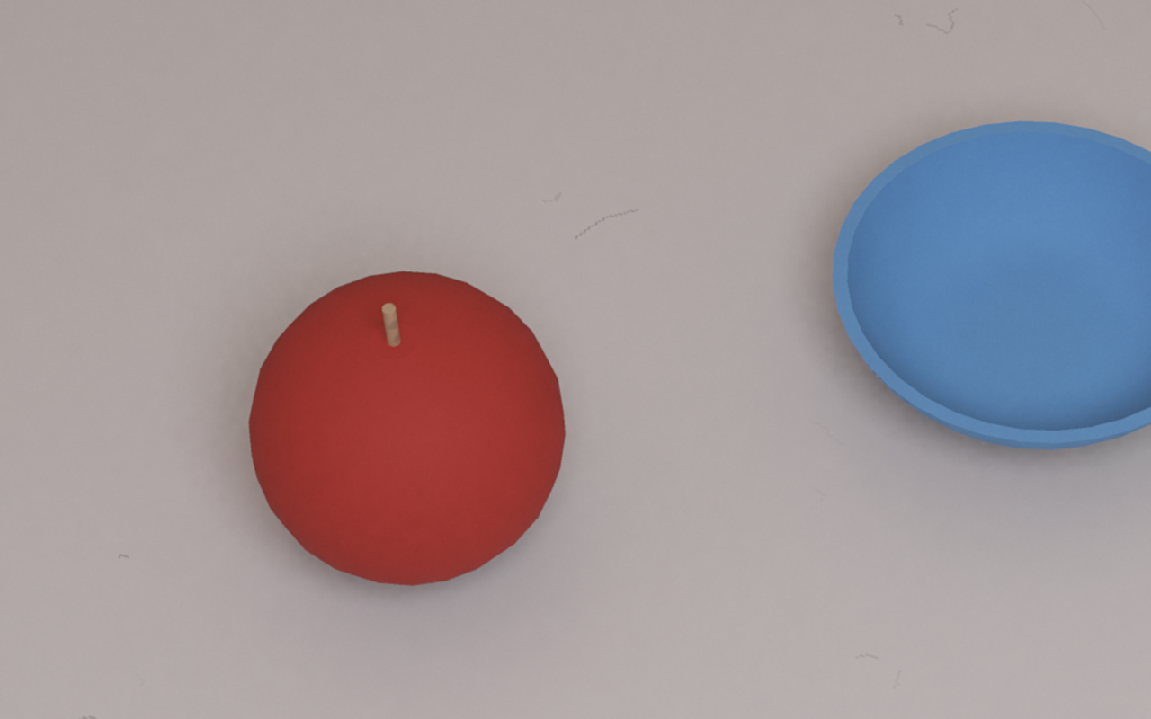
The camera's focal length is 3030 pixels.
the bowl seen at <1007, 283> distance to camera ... 0.642 meters
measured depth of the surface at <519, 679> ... 0.594 meters
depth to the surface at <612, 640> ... 0.599 meters
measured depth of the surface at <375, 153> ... 0.677 meters
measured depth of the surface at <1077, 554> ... 0.605 meters
